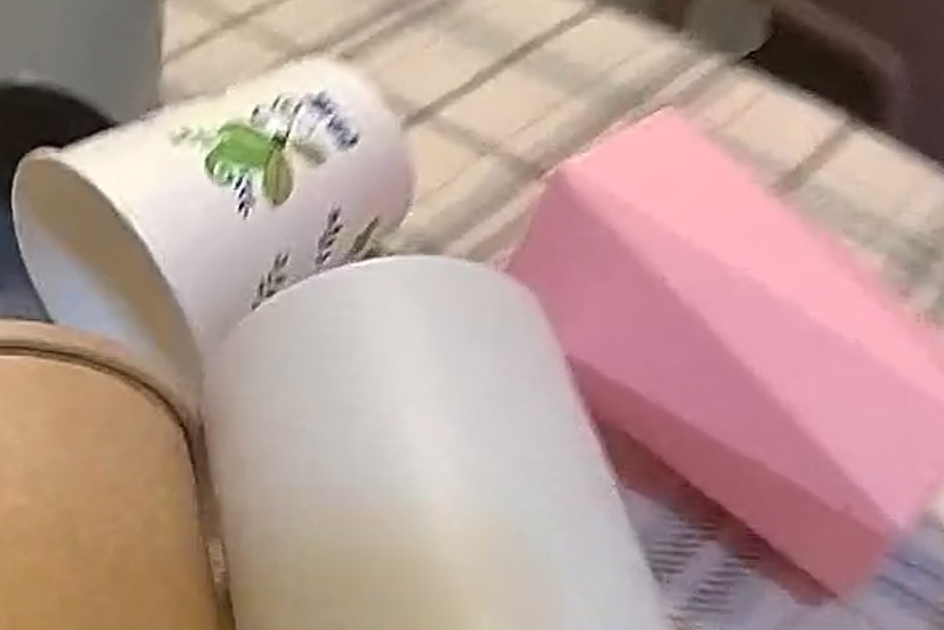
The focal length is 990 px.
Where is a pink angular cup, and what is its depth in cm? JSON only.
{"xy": [731, 346], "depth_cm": 18.1}
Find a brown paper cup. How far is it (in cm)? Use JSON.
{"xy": [11, 587], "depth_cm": 11.9}
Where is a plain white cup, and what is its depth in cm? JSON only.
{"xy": [450, 603], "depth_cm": 12.9}
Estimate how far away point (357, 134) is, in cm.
22.8
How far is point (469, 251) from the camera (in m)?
0.265
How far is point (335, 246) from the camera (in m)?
0.226
